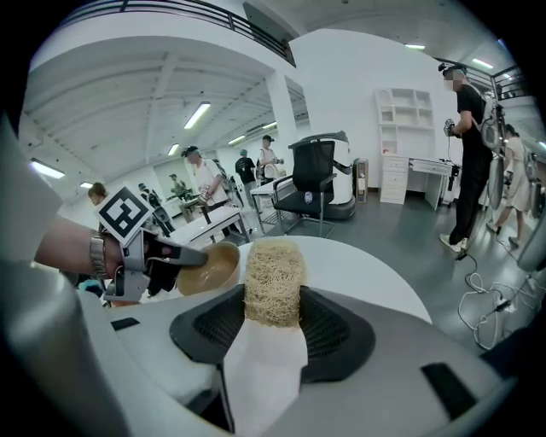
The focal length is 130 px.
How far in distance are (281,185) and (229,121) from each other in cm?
353.2

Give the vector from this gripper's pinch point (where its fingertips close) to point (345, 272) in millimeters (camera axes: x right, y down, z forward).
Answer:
(147, 45, 111)

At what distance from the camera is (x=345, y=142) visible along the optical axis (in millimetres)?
1225

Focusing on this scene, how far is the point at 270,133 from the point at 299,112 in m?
1.475

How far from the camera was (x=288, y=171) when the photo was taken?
2.121m

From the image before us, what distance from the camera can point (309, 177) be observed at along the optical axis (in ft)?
4.356

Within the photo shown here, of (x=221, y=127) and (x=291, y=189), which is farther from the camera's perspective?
(x=221, y=127)

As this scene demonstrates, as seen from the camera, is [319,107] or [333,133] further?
[319,107]

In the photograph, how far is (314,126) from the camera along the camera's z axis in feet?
7.494

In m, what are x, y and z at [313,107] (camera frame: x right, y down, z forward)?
(0.832, -2.336, 2.069)

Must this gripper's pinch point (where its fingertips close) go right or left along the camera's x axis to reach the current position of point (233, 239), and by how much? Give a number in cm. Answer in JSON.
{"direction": "left", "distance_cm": 47.7}

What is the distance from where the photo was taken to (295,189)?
224.2 cm

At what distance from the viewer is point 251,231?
2.129 m

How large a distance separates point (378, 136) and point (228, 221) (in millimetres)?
2844

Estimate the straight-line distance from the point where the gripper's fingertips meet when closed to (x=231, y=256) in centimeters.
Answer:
13.7

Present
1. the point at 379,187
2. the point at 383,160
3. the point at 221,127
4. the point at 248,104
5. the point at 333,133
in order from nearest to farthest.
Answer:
the point at 333,133, the point at 383,160, the point at 379,187, the point at 248,104, the point at 221,127

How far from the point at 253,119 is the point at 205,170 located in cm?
381.5

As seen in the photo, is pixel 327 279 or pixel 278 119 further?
pixel 278 119

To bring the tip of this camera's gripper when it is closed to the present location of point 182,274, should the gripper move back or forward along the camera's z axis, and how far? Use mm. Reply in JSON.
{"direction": "forward", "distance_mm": 73}

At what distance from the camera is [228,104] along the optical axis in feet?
8.113

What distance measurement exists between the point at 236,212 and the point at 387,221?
6.148 ft

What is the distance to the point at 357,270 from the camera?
0.212 metres

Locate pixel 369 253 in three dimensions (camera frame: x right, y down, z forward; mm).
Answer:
(923, 301, 1039)

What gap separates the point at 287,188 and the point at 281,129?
989 millimetres

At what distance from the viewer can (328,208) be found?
1547mm

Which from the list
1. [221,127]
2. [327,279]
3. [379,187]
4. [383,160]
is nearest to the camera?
[327,279]

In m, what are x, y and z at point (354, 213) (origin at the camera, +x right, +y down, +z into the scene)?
(1.171, -0.111, 1.669)
